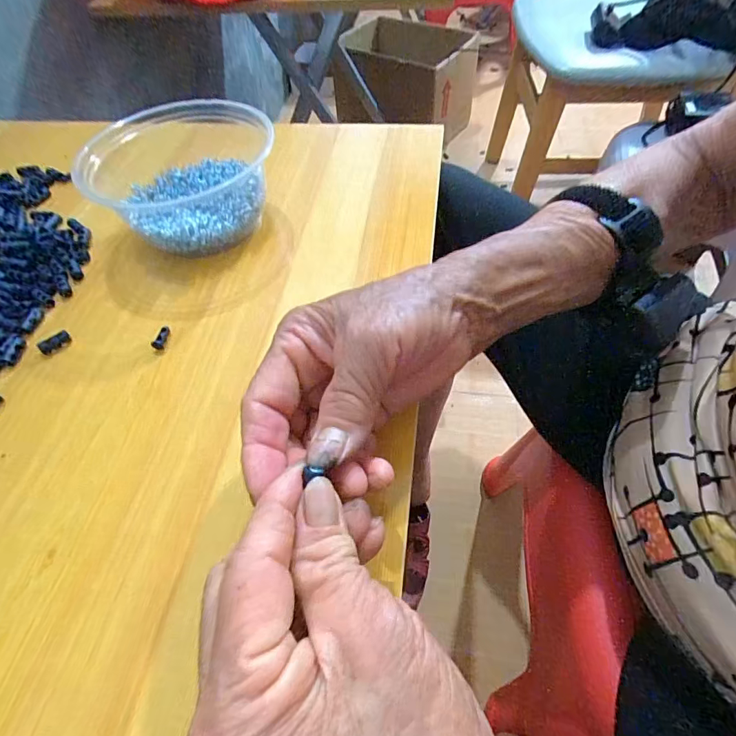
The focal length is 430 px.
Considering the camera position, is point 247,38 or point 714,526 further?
point 247,38

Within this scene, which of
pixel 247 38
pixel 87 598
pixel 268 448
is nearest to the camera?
pixel 268 448

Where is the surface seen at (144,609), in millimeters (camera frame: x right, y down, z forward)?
(-99, 107, 189)

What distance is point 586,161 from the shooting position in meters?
0.913

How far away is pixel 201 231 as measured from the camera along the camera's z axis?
30.3cm

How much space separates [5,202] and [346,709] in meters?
0.447

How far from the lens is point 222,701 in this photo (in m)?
0.105

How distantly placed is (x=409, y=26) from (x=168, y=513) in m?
1.468

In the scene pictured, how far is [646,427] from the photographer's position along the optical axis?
27.1 cm

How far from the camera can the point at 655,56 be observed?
722mm

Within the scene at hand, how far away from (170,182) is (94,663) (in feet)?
1.069

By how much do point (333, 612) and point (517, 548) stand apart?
2.040 ft

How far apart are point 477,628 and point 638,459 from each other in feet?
1.497

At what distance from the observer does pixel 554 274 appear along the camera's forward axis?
0.237 m

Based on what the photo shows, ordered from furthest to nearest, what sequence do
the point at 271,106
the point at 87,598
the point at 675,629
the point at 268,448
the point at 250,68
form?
1. the point at 271,106
2. the point at 250,68
3. the point at 675,629
4. the point at 87,598
5. the point at 268,448

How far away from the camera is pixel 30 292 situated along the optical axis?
0.982 ft

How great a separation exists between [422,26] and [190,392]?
4.575 feet

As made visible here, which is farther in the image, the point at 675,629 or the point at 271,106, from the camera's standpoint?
the point at 271,106

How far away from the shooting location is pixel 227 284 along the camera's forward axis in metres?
0.305

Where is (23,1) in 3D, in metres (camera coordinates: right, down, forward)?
(-0.496, -0.526, 0.611)

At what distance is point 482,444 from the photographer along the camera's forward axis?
761 millimetres

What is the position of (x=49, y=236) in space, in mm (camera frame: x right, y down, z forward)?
(-249, -103, 333)

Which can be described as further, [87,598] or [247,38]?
[247,38]
